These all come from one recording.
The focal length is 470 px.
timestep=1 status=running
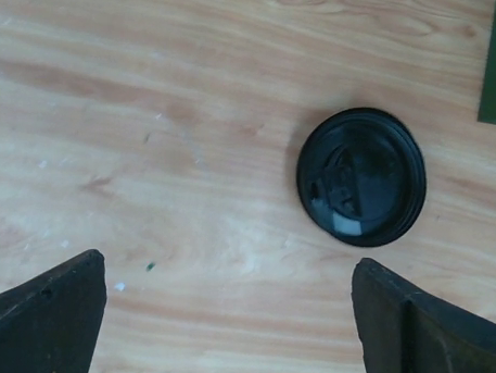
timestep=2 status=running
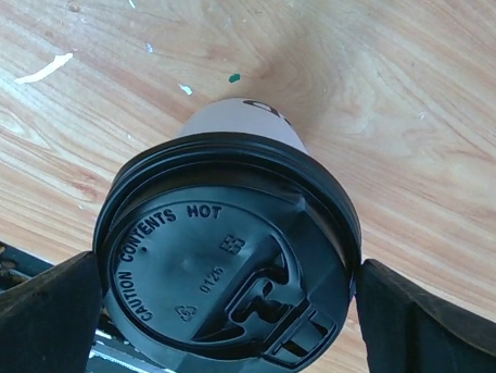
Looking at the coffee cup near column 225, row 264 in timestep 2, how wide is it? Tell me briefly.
I'd say 8.5 cm.
